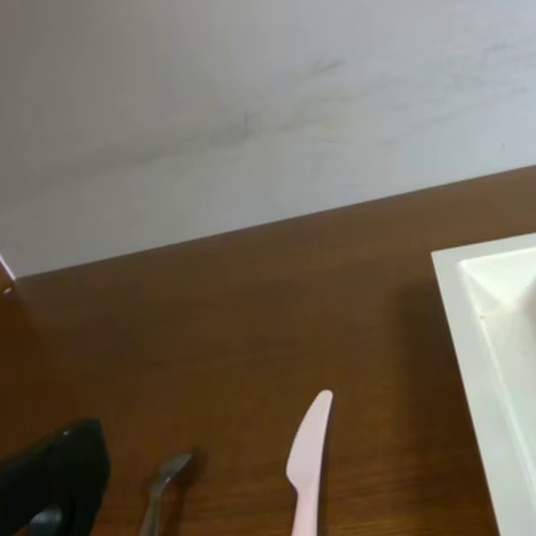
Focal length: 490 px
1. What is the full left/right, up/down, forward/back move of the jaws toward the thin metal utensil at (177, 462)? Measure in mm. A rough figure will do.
left: 105, down: 178, forward: 154
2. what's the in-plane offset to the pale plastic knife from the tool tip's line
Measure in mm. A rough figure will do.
left: 22, down: 164
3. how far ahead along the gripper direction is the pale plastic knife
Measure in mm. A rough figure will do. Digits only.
137
